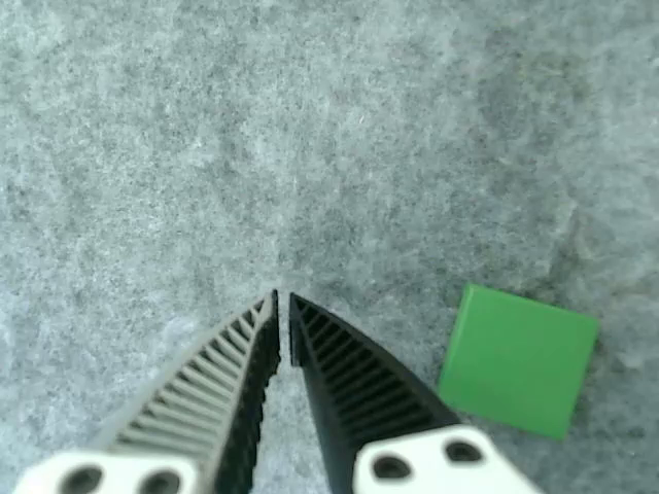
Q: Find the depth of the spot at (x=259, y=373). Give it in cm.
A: About 10.6cm
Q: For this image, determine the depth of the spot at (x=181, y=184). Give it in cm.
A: About 14.9cm
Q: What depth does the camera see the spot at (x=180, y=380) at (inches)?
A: About 3.7in
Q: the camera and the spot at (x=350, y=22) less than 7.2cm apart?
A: No
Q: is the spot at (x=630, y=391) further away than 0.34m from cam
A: No
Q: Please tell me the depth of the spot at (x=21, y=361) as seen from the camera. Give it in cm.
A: About 16.1cm
